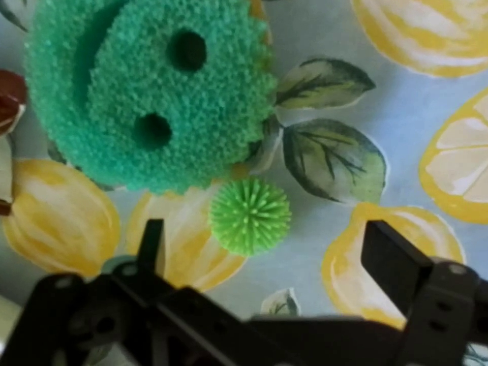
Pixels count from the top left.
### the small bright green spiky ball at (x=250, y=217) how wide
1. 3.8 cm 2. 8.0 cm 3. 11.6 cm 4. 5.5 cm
1. 3.8 cm

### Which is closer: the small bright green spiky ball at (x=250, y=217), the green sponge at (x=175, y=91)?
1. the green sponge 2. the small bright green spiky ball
1. the green sponge

